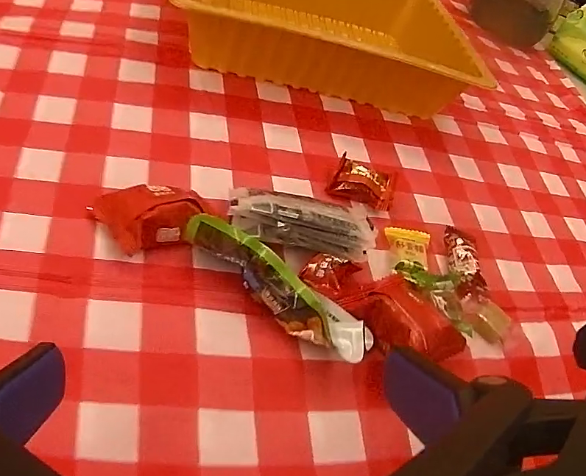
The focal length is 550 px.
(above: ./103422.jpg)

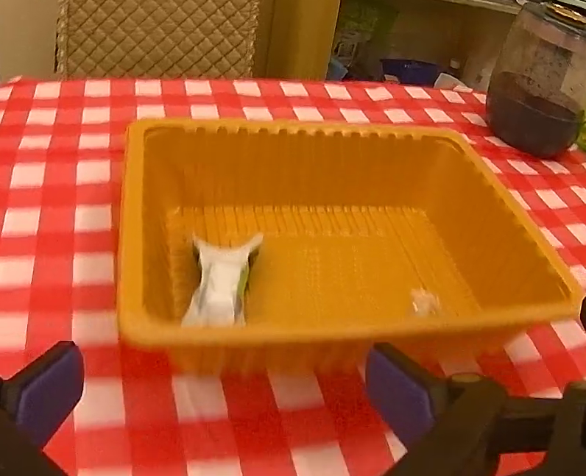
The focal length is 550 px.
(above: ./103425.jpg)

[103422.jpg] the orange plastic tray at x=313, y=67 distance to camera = 42.1 cm
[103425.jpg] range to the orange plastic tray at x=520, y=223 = 36.3 cm
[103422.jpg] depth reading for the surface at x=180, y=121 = 37.8 cm
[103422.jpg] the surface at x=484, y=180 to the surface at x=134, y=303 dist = 31.4 cm
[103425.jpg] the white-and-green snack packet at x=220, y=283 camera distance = 32.5 cm
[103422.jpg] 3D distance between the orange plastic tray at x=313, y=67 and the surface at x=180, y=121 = 11.8 cm
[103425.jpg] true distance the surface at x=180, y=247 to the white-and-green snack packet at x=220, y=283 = 6.9 cm
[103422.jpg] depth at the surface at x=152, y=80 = 39.7 cm
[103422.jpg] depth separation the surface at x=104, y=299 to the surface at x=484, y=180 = 18.1 cm
